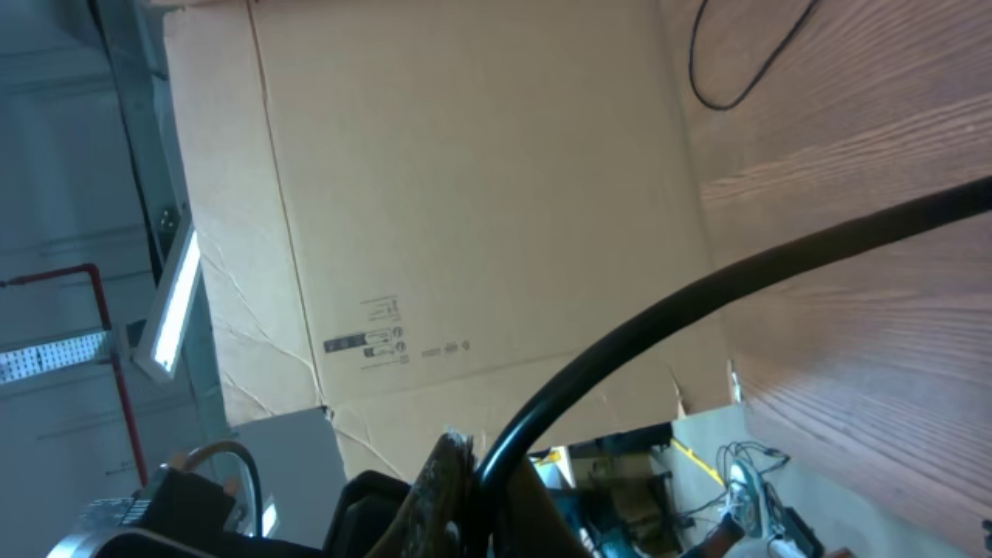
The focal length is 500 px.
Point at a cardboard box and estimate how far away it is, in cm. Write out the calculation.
Pixel: (442, 188)
Endpoints: (204, 258), (692, 177)
Size in pixels = √((692 - 204)² + (258 - 177)²) = 495 px
Actual size ≈ 80.6 cm
Depth = focal length · actual size / size in pixels = 500 · 80.6 / 495 = 81.4 cm
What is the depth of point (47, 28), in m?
2.867
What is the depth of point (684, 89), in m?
0.817
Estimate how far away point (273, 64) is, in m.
0.797
